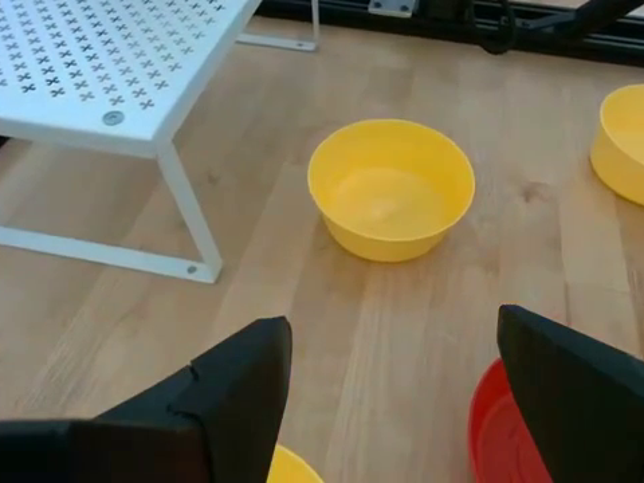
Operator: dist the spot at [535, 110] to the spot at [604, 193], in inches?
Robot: The distance of the spot at [535, 110] from the spot at [604, 193] is about 4.5 in.
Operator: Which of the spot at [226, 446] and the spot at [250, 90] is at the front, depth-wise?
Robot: For the spot at [226, 446] versus the spot at [250, 90], closer to the camera is the spot at [226, 446].
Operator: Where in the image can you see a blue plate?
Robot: I don't see a blue plate.
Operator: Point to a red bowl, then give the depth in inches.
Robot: [498, 432], 9.5 in
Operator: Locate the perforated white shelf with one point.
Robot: [81, 67]
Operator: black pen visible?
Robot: no
